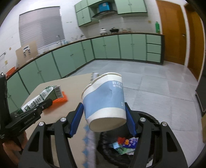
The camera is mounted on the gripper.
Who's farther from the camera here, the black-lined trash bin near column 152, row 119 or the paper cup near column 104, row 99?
black-lined trash bin
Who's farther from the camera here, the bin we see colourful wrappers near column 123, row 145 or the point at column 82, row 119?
bin we see colourful wrappers near column 123, row 145
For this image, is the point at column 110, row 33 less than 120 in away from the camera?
yes
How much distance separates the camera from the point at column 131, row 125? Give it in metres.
0.072
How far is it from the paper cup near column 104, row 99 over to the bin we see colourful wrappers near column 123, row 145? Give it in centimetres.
56.3
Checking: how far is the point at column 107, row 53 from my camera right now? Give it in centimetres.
225.4
